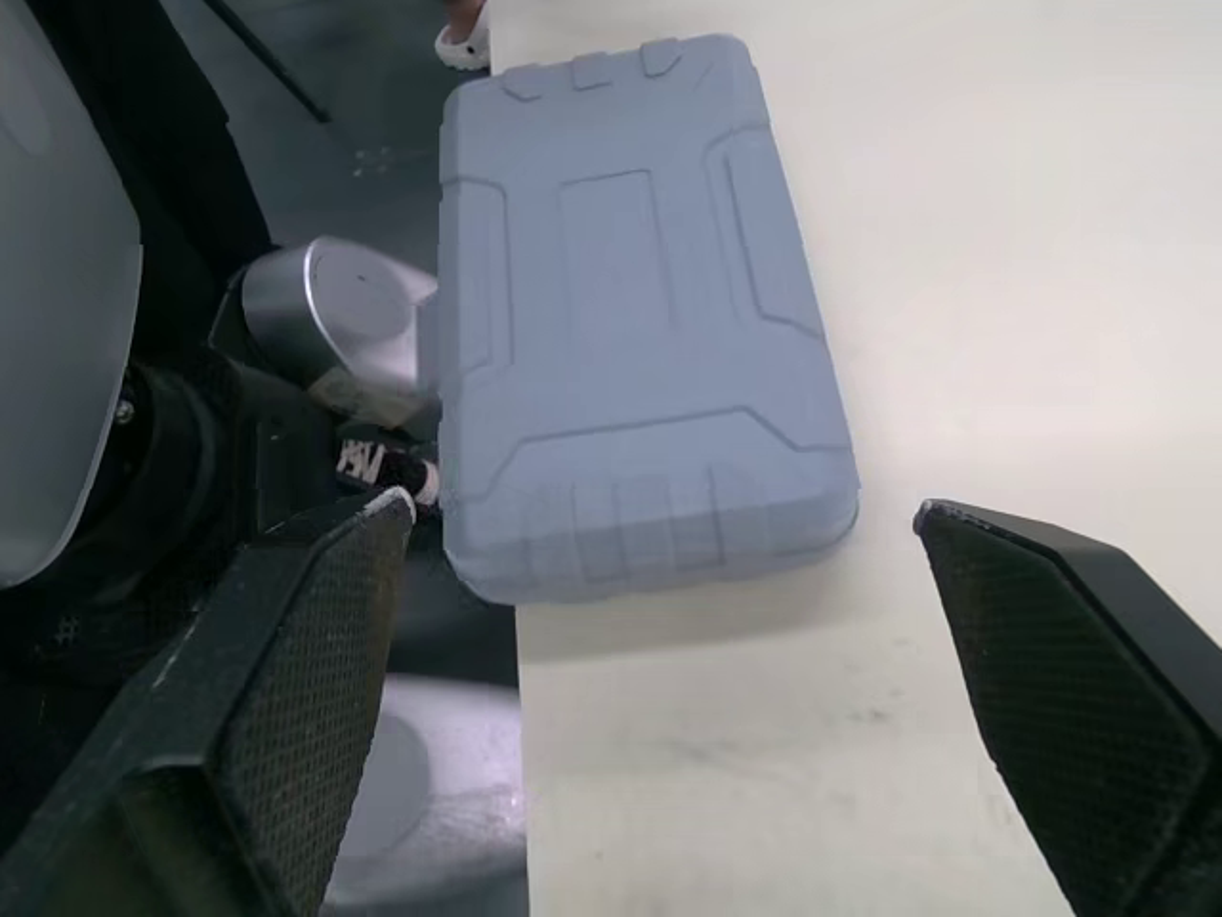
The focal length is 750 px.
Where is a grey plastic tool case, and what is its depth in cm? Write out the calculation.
Position in the image: (646, 430)
Edge pixels: (439, 358), (813, 288)
Apparent size = sqrt((813 - 439)**2 + (358 - 288)**2) = 380 px
True size ~ 11.2 cm
Distance from the camera = focal length * true size / apparent size = 750 * 11.2 / 380 = 22.1 cm
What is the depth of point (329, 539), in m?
0.074
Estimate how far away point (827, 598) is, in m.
0.219
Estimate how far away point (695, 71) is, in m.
0.253
